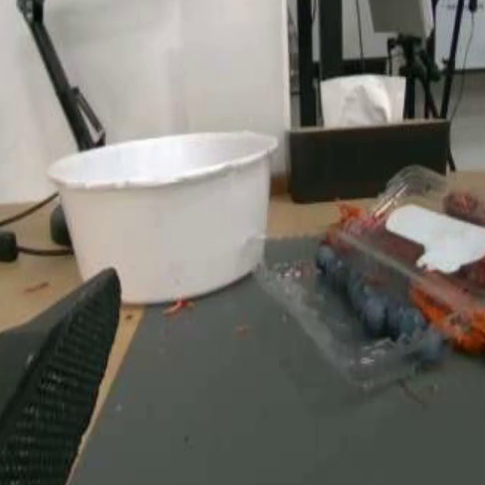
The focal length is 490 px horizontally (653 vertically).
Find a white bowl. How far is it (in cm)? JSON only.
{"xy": [167, 211], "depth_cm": 40.4}
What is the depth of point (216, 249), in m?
0.437
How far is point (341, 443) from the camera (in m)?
0.273
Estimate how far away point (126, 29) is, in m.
0.751
